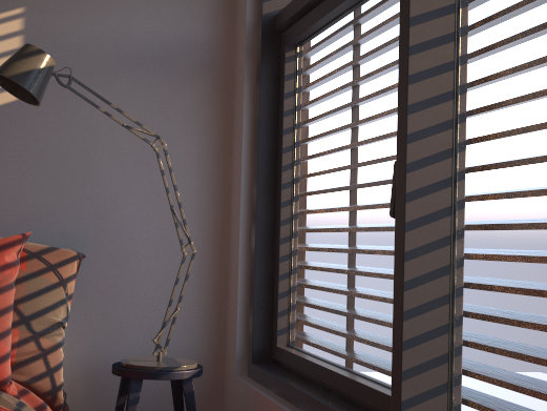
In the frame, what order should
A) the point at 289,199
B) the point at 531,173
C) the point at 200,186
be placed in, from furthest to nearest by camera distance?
the point at 200,186 → the point at 289,199 → the point at 531,173

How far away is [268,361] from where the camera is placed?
367 cm

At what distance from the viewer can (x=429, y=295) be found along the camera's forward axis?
7.42 ft

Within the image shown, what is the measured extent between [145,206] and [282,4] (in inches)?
39.0

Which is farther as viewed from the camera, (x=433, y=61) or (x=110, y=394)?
(x=110, y=394)

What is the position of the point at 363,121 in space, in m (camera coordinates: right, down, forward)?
(0.28, -0.26, 2.90)

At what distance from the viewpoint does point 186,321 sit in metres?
3.84

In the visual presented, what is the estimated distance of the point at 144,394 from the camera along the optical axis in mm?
3786

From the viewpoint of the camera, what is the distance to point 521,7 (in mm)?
2007

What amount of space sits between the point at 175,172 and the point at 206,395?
0.93m

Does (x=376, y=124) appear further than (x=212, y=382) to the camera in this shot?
No

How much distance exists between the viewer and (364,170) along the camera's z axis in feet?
9.45

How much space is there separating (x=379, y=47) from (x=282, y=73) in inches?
36.0

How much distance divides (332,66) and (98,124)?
1.08m

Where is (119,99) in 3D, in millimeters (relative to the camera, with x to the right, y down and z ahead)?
(-636, -437, 3799)

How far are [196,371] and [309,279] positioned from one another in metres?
0.52

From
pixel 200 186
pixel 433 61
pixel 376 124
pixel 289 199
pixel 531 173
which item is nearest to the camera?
pixel 531 173

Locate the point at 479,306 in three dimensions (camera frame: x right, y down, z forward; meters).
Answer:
(0.47, 0.23, 2.14)

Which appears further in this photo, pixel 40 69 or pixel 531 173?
pixel 40 69

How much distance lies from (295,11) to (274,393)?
1.40 meters

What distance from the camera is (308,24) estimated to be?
3.36 meters

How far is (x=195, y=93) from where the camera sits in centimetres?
388

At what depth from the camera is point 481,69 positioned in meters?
2.17
